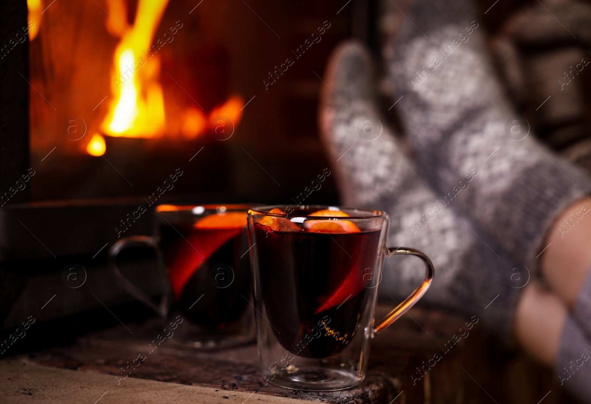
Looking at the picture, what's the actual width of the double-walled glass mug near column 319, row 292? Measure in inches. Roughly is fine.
4 inches
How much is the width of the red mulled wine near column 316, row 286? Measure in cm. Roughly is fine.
8 centimetres
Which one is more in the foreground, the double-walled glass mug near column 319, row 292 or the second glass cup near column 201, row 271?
the double-walled glass mug
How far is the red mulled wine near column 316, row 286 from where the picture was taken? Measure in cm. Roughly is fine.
38 centimetres
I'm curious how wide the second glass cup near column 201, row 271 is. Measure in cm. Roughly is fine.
9 centimetres
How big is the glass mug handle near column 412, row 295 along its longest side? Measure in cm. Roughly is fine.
6 centimetres
